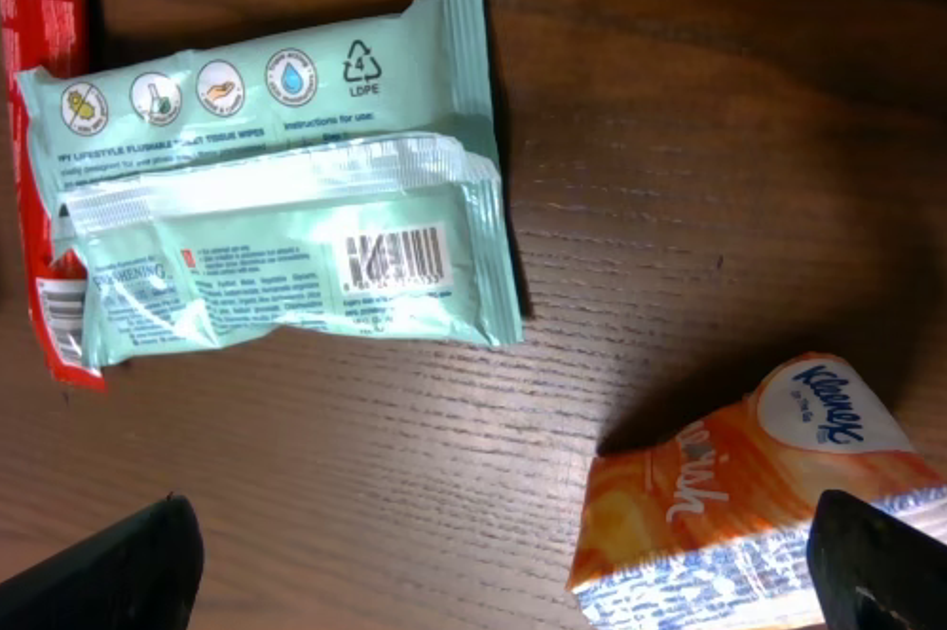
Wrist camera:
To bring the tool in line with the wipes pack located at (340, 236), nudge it left.
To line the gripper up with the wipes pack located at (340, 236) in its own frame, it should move 0.038 meters to the left and 0.028 meters up.
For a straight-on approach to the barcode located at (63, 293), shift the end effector 0.133 meters to the left and 0.002 meters up.
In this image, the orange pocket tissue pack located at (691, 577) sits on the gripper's right.
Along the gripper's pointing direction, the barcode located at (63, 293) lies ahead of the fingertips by 0.102 meters.
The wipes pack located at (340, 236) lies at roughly 0.153 meters from the camera.
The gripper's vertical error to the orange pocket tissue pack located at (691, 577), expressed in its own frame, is 0.023 meters down.
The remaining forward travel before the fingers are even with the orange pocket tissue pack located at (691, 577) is 0.016 meters.
